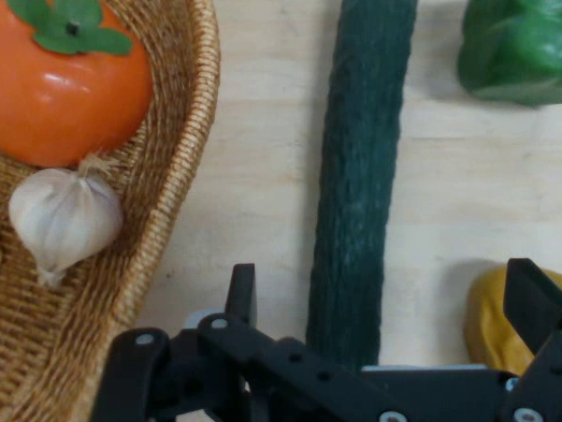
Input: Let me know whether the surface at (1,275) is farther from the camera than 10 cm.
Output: yes
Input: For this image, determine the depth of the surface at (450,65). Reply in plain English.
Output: Maybe 32.8 cm.
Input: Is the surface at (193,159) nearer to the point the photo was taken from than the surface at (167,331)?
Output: yes
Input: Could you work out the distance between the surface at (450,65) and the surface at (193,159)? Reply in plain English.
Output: My estimate is 17.6 cm.
